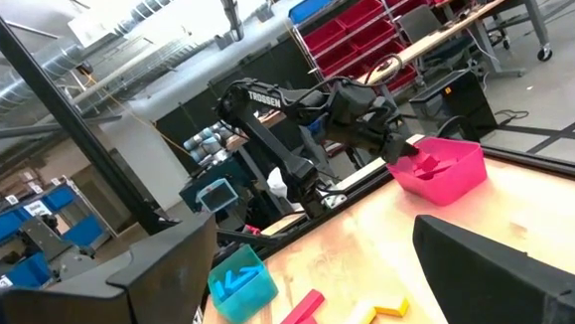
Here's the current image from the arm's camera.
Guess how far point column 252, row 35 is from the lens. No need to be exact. Its depth is about 202 inches.
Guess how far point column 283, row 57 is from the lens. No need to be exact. Its depth is about 189 inches.
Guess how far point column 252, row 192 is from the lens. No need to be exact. Its depth is about 118 inches.
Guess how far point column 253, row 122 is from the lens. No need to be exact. Its depth is about 31 inches.
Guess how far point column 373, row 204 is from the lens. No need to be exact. Its depth is about 30 inches.
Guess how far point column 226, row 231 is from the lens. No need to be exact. Its depth is about 32 inches.
